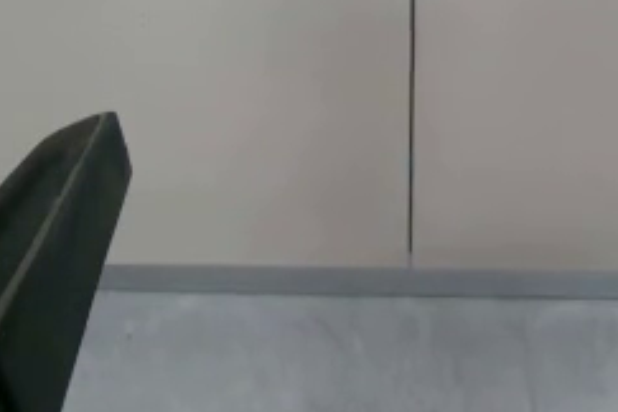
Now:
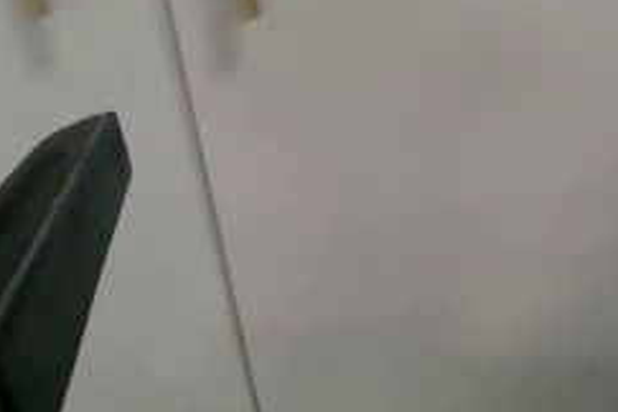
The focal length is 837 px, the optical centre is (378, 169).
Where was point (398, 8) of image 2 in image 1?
out of view
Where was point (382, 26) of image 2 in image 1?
out of view
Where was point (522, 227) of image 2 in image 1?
out of view
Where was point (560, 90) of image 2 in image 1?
out of view
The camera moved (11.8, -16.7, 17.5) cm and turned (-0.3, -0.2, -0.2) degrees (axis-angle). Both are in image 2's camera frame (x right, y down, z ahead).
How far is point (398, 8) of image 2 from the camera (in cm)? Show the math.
Match in image 1: out of view, so can't triangulate
Estimated depth ≈ 33.6 cm
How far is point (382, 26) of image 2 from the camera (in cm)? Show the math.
Match in image 1: out of view, so can't triangulate
Estimated depth ≈ 34.2 cm
